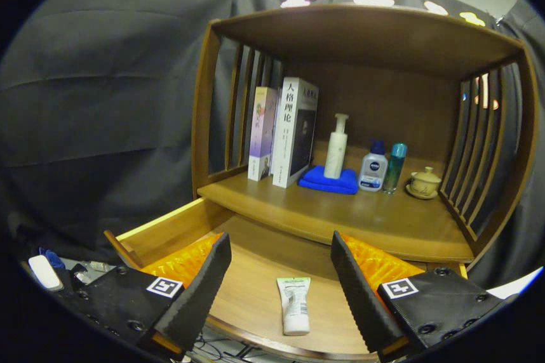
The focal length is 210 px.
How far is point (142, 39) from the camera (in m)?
0.60
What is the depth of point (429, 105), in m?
0.46
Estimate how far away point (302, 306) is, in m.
0.22
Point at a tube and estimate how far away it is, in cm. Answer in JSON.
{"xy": [295, 286], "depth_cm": 27.1}
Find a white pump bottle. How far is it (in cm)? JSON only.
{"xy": [336, 146], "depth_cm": 49.2}
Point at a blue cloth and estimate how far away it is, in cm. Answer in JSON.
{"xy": [314, 181], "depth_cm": 46.5}
